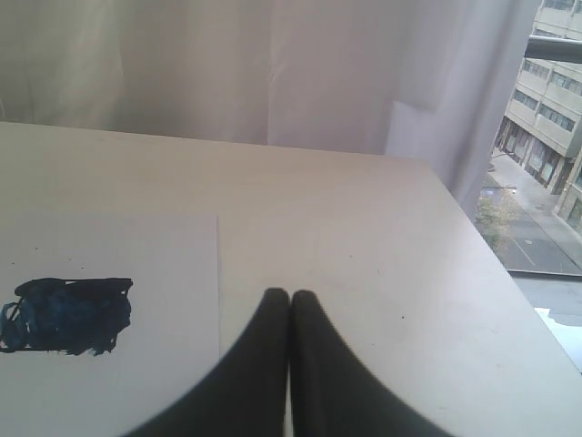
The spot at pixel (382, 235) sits 0.54m from the camera.
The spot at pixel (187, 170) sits 0.64m from the camera.
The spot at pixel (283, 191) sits 0.62m from the camera.
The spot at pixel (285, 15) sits 0.71m from the camera.
